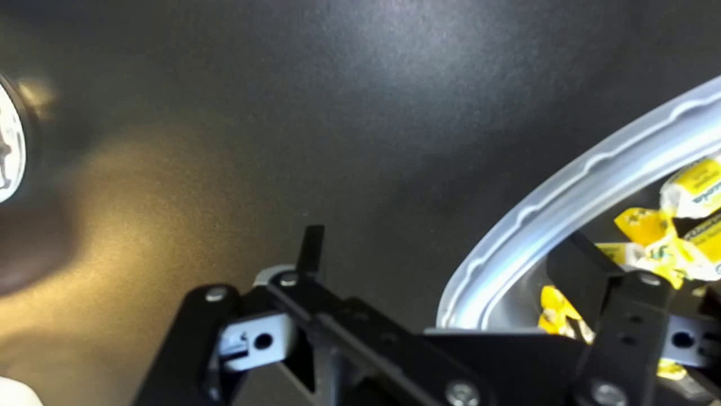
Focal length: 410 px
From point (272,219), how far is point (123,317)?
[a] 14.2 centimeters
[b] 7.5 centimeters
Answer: [a]
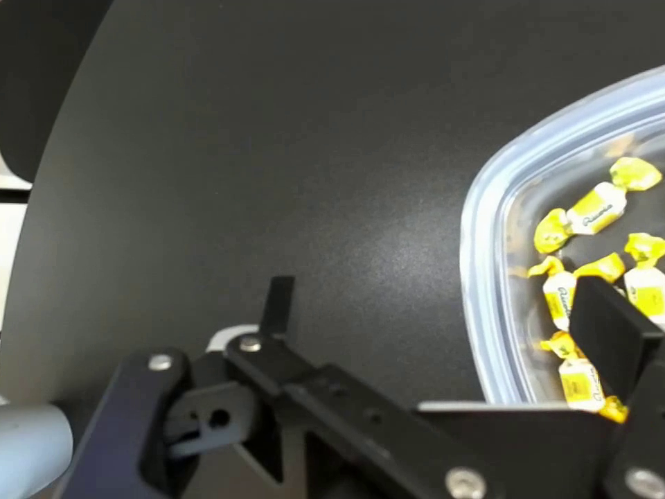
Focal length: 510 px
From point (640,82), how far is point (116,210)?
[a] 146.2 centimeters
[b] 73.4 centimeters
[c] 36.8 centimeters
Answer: [c]
